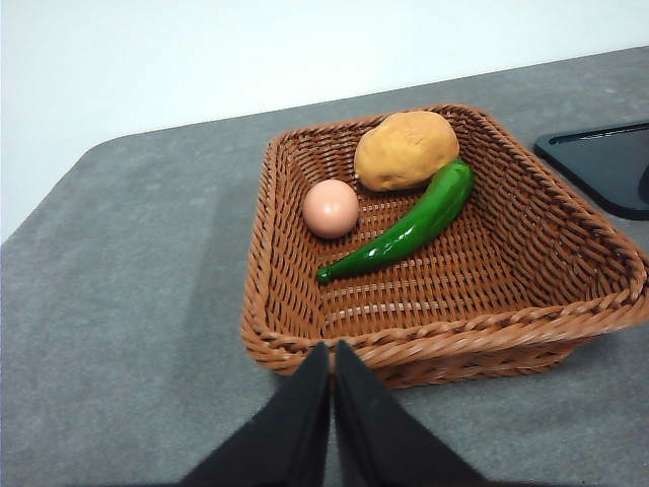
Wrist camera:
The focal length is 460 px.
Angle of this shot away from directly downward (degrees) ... 57°
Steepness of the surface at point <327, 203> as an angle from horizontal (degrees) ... 30°
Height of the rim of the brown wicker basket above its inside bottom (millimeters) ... 54 mm
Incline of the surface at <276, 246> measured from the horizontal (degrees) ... 67°
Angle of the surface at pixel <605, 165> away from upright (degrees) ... 88°
